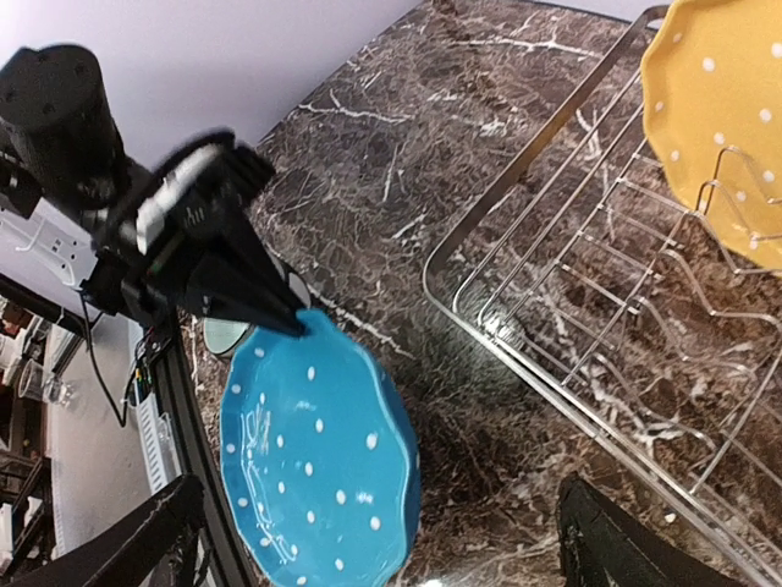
<question>To slide the dish rack at (601,287) to the nearest side edge of the photo, which way should it move, left or right?
[a] left
[b] right</question>
<answer>b</answer>
<question>If the photo were rotated 360 degrees, which side would the dish rack at (601,287) end up on, right or left?
[a] left
[b] right</question>
<answer>b</answer>
